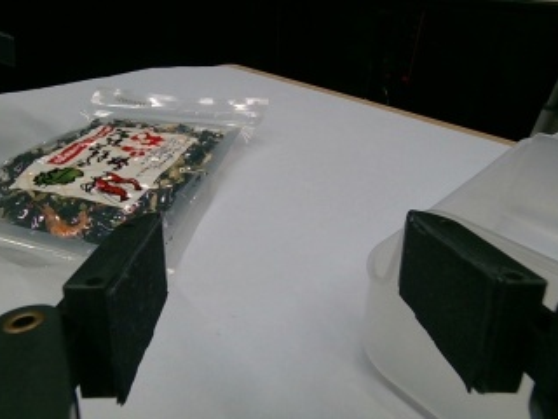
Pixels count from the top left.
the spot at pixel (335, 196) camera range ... 29.9 cm
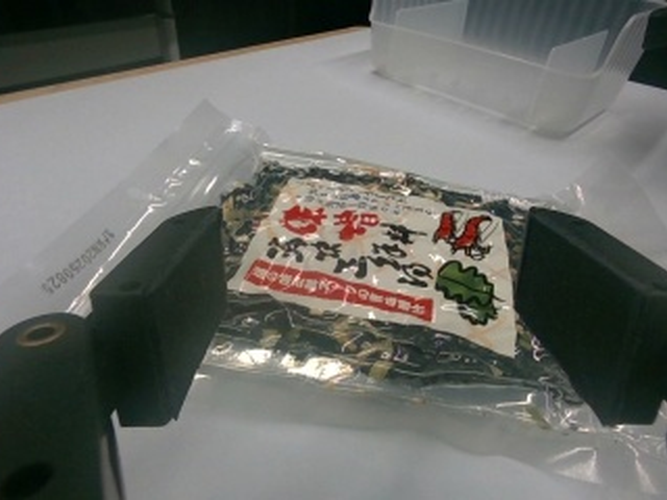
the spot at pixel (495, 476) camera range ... 14.9 cm
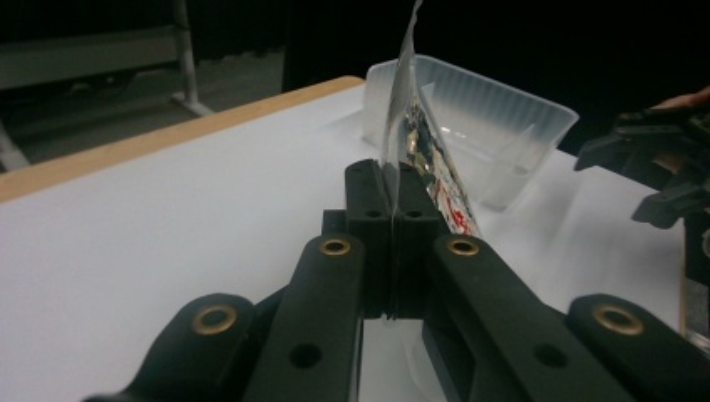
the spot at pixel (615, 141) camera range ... 29.5 cm
